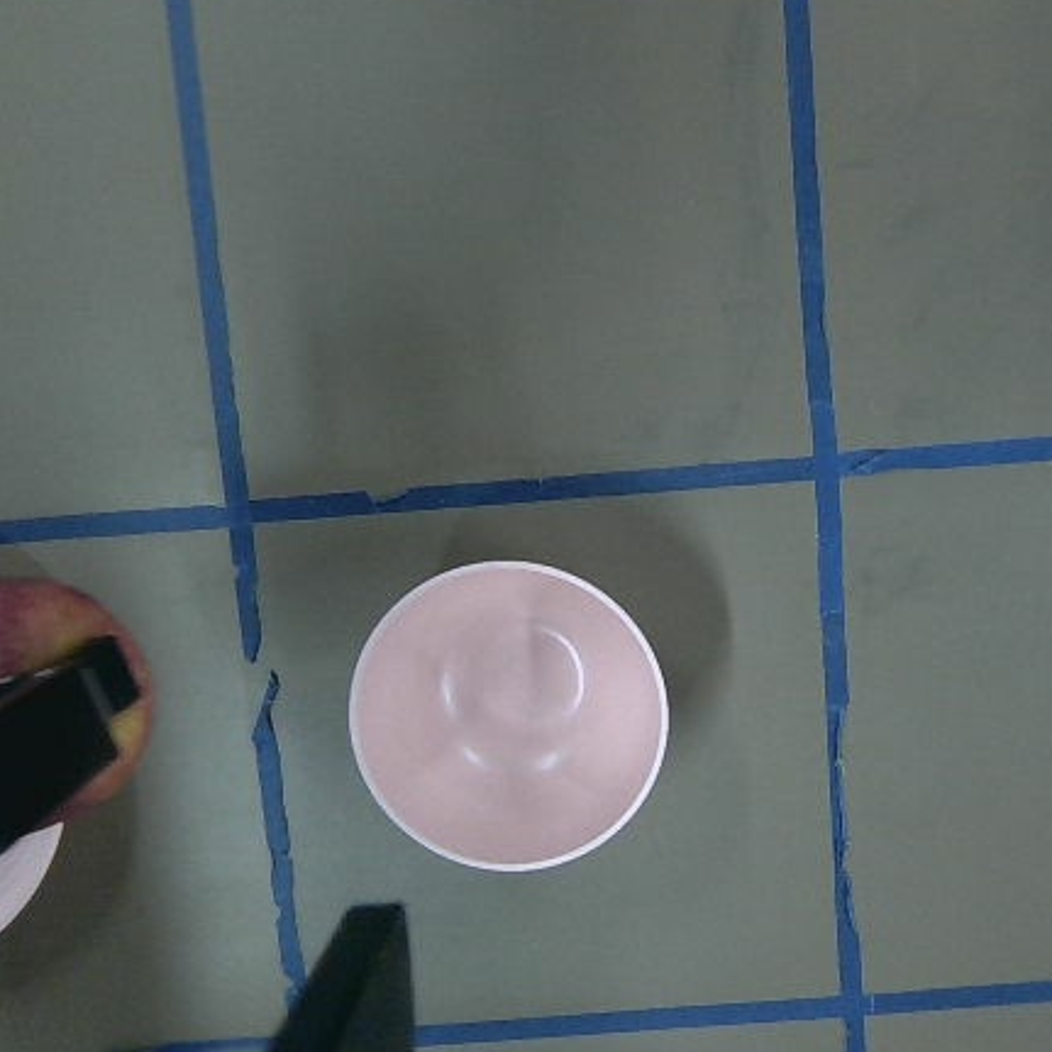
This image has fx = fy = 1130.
**Question:** Please work out how wide the plate near 508,709 is.
**Answer:** approx. 0.120 metres

**Question:** The plate near 508,709 — depth?
**Answer:** approx. 0.473 metres

